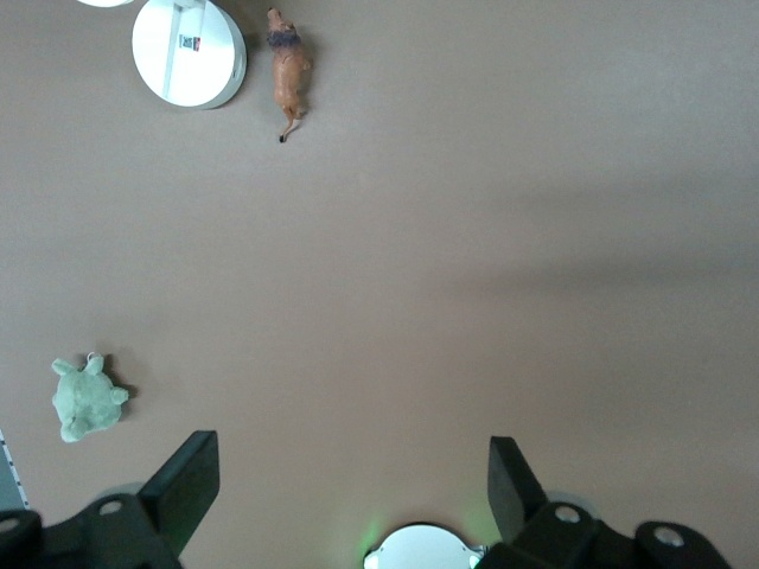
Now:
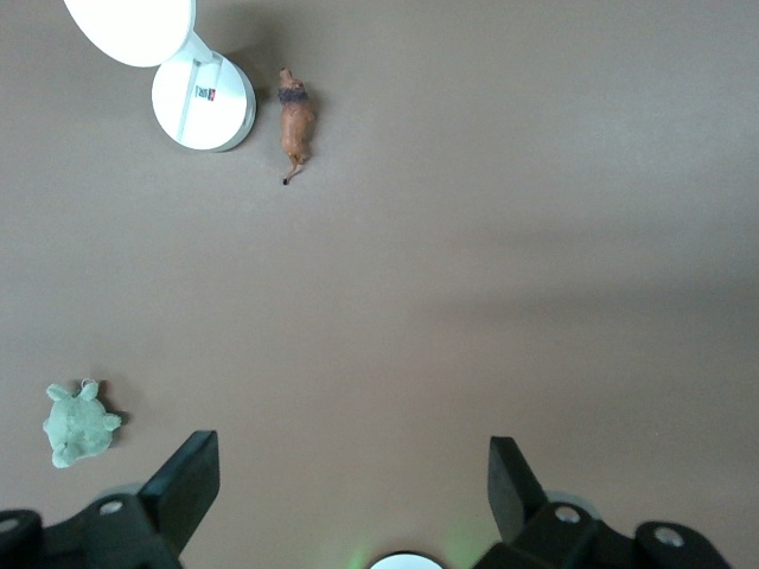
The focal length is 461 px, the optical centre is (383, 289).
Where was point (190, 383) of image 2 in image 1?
[195, 356]
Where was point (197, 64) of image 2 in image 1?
[179, 9]
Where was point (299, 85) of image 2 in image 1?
[289, 27]
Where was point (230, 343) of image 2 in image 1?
[233, 313]
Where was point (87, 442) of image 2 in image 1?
[95, 416]
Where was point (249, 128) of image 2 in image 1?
[240, 81]
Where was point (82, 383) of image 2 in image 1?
[88, 357]
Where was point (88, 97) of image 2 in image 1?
[66, 53]
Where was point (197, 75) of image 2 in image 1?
[180, 22]
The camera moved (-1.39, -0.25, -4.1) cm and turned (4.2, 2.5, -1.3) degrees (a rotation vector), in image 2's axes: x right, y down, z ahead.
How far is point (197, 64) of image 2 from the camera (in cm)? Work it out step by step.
Match in image 1: (179, 9)
Lens distortion: small
With the camera's turn undone = (179, 9) rotated by (-4.2, -2.5, 1.3) degrees = (169, 44)
Shift in x = 169 − 197 = -28 px
Pixels from centre = 169 − 383 = -214 px
Depth = (focal length × move right − pixels from centre × move ahead) / shift = (461 × (-1.39) − (-214) × (-4.1)) / (-28) = (-640.79 − 877.4) / (-28) = -1518.19 / (-28) = 54.2 cm
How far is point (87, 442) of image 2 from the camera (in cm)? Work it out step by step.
Match in image 1: (95, 416)
Lens distortion: small
With the camera's turn undone = (95, 416) rotated by (-4.2, -2.5, 1.3) degrees = (56, 450)
Shift in x = 56 − 87 = -31 px
Pixels from centre = 56 − 383 = -327 px
Depth = (focal length × move right − pixels from centre × move ahead) / shift = (461 × (-1.39) − (-327) × (-4.1)) / (-31) = (-640.79 − 1340.7) / (-31) = -1981.49 / (-31) = 63.9 cm
